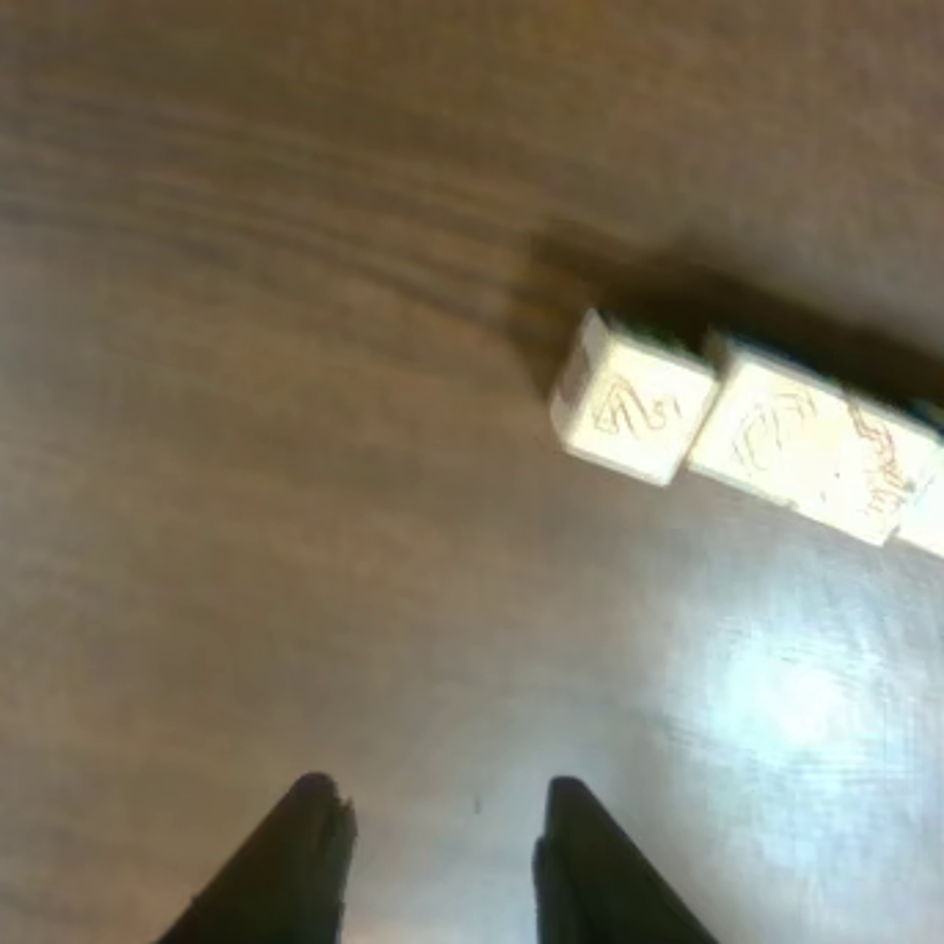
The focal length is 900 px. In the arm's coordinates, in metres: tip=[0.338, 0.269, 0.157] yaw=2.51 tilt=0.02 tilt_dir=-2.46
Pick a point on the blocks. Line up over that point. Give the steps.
Blocks: pixel (805, 449)
Going straight down, the gripper lands at: (435, 381)
Offset right in the image ≈ 0.091 m
Offset up in the image ≈ -0.008 m
Image right, in the arm's axes = (cos(yaw), sin(yaw)) = (cos(2.51), sin(2.51)) = (-0.807, 0.590)
Image up, in the arm's axes = (-sin(yaw), cos(yaw)) = (-0.590, -0.807)
Move = offset right · image right + offset up · image up = 0.091 · (-0.807, 0.590) + (-0.008) · (-0.590, -0.807) = (-0.069, 0.060) m
Goal = tip + move = (0.338, 0.269) + (-0.069, 0.060) = (0.269, 0.329) m
Distance to move = √((-0.069)² + 0.060²) = 0.091 m
Lined up before moving (within 0.02 m)? 0.091 ≥ 0.02, so no
